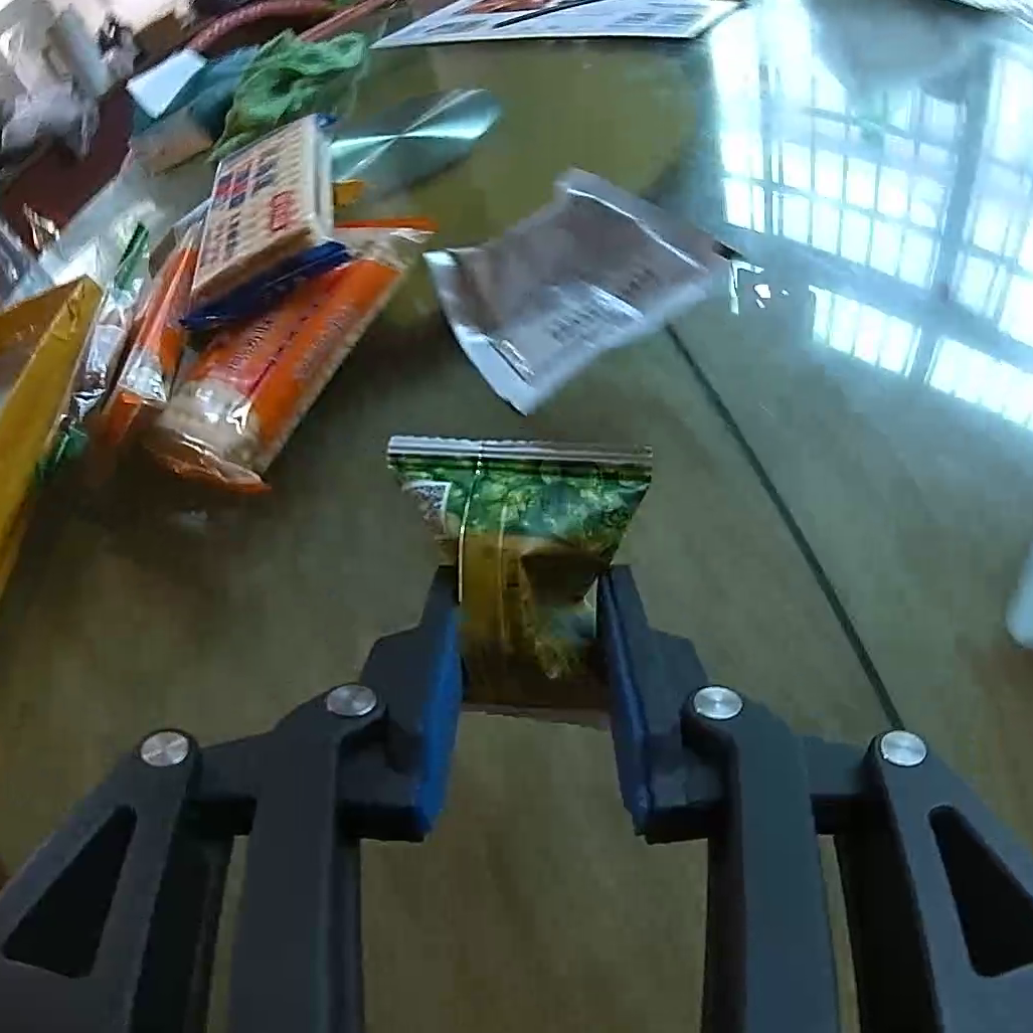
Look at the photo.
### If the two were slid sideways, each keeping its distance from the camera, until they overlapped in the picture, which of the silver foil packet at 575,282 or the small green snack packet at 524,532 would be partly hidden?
the silver foil packet

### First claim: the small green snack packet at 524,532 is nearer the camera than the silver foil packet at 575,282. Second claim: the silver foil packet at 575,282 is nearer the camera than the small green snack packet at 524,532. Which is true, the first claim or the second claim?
the first claim

